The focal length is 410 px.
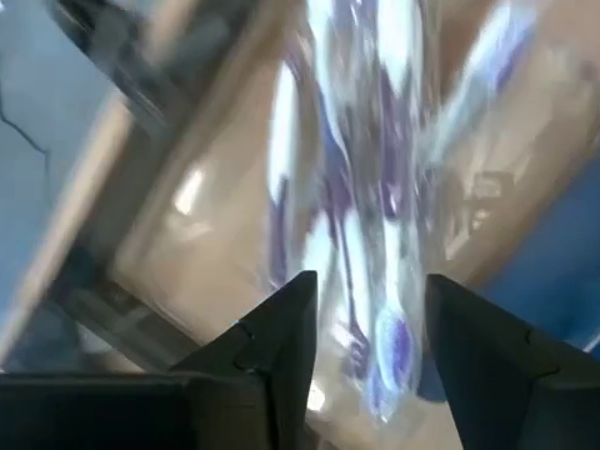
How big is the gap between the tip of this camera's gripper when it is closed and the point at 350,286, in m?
0.071

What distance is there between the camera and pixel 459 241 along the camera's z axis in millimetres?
186

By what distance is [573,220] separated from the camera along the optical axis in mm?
158

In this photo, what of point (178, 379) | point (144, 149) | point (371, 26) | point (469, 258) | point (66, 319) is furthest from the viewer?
point (66, 319)

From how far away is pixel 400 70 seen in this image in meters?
0.159

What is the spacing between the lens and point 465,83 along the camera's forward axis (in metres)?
0.169

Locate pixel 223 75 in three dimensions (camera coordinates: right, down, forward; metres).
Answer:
(-0.037, -0.073, 0.201)

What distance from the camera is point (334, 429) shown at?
22.3 cm

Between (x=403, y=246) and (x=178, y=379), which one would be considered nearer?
(x=178, y=379)

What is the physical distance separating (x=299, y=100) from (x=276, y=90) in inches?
0.95

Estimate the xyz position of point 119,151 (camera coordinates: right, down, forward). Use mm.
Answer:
(-87, -35, 204)

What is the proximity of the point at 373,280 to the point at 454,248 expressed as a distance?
0.045 metres

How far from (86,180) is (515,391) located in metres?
0.208

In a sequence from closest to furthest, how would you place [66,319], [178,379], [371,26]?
[178,379]
[371,26]
[66,319]

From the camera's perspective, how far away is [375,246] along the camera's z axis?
0.174 meters

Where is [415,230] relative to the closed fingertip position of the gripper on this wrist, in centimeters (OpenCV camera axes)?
(3.0, -1.8, 6.4)

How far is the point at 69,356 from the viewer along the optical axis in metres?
0.238

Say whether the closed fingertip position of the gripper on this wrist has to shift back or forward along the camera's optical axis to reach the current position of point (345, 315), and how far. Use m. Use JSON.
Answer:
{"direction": "forward", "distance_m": 0.072}

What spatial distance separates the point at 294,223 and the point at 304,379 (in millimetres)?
107

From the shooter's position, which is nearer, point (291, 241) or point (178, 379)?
point (178, 379)

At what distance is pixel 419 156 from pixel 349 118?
0.034m

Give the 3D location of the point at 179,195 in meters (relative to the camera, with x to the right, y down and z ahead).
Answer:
(-0.063, -0.015, 0.221)

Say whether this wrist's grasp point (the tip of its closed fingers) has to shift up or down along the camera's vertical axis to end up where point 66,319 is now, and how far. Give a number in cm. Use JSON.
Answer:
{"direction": "down", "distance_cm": 3.2}

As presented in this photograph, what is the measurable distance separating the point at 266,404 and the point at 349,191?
12.7 cm

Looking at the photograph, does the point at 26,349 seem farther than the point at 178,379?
Yes

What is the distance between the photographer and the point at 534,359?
5.9 cm

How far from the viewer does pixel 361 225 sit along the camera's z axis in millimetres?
175
